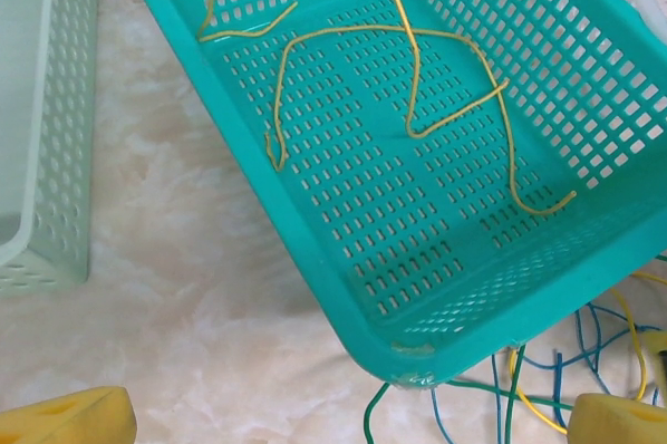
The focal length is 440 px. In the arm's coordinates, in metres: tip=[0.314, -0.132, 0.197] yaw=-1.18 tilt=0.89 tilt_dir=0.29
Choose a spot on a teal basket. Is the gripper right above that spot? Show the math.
Teal basket: pixel (428, 271)
Going straight down, the gripper lands at: (314, 437)
Gap right in the picture ~ 0.074 m
Gap up in the picture ~ 0.107 m
Picture right, in the arm's axes = (cos(yaw), sin(yaw)) = (cos(-1.18), sin(-1.18)) = (0.381, -0.925)
Picture up, in the arm's axes = (-sin(yaw), cos(yaw)) = (0.925, 0.381)
Move = gap right * picture right + gap up * picture up = 0.074 * (0.381, -0.925) + 0.107 * (0.925, 0.381) = (0.127, -0.028) m
Target = tip + move = (0.314, -0.132) + (0.127, -0.028) = (0.441, -0.160) m
Length of the move = sqrt(0.127**2 + (-0.028)**2) = 0.130 m
Lined up (within 0.02 m)? 0.130 >= 0.02, so no
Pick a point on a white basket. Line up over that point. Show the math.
White basket: pixel (49, 17)
Going straight down, the gripper lands at: (314, 437)
Gap right in the picture ~ -0.170 m
Gap up in the picture ~ 0.227 m
Picture right, in the arm's axes = (cos(yaw), sin(yaw)) = (cos(-1.18), sin(-1.18)) = (0.381, -0.925)
Picture up, in the arm's axes = (-sin(yaw), cos(yaw)) = (0.925, 0.381)
Move = gap right * picture right + gap up * picture up = -0.170 * (0.381, -0.925) + 0.227 * (0.925, 0.381) = (0.145, 0.244) m
Target = tip + move = (0.314, -0.132) + (0.145, 0.244) = (0.459, 0.112) m
Length of the move = sqrt(0.145**2 + 0.244**2) = 0.284 m
Lined up before the move (within 0.02 m)? 0.284 >= 0.02, so no
